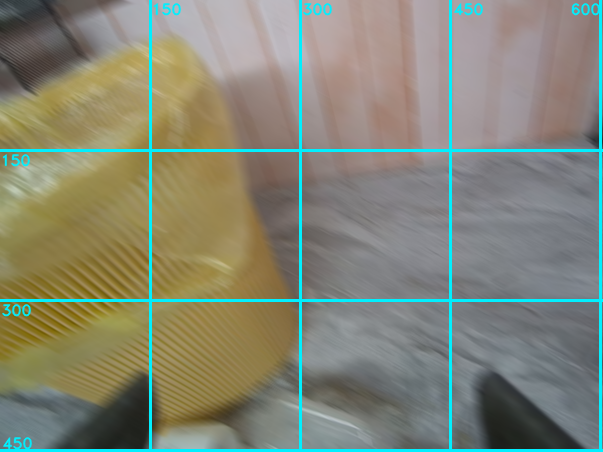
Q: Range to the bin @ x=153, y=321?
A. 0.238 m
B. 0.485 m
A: A.
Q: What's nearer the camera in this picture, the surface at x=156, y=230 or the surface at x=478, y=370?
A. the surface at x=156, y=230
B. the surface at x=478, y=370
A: A.
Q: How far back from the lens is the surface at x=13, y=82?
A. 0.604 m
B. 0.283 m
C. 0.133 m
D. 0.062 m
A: A.
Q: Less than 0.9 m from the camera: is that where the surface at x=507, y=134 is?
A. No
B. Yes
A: B.
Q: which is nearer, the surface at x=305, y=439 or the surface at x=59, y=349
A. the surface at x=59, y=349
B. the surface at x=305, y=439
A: A.
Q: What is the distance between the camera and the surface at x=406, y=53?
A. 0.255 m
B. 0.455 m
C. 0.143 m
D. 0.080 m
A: B.
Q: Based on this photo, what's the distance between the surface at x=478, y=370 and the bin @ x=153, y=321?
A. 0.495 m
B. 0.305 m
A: B.
